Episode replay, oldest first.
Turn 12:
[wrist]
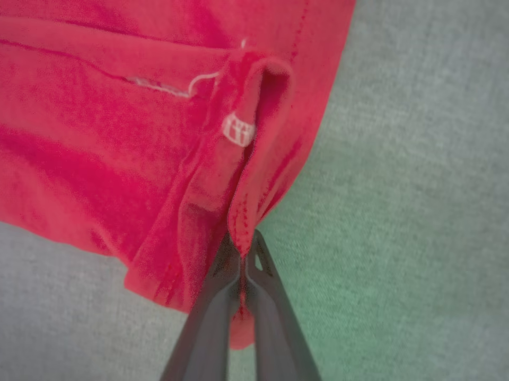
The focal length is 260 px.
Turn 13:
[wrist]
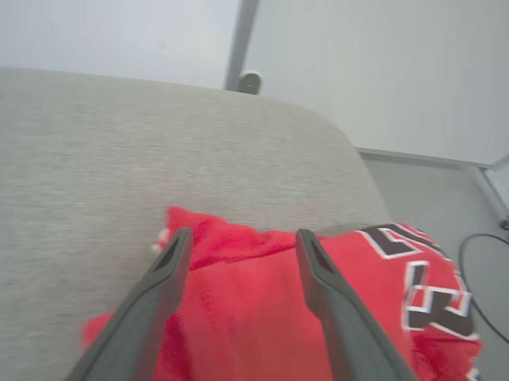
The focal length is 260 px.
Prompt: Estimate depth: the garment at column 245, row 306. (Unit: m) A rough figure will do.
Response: 0.15 meters.

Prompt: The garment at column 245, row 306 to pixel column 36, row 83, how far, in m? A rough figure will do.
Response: 0.28 meters.

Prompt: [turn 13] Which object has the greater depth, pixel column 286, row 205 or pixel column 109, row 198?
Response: Pixel column 286, row 205.

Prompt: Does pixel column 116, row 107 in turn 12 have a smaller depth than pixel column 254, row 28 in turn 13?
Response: Yes.

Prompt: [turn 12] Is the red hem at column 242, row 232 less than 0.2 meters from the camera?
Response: Yes.

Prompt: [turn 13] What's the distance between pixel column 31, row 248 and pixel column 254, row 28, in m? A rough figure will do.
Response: 0.40 meters.

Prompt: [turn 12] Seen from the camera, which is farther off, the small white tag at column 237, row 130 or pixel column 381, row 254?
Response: Pixel column 381, row 254.

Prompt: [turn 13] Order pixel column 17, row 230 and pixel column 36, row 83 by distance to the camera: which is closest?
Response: Pixel column 17, row 230.

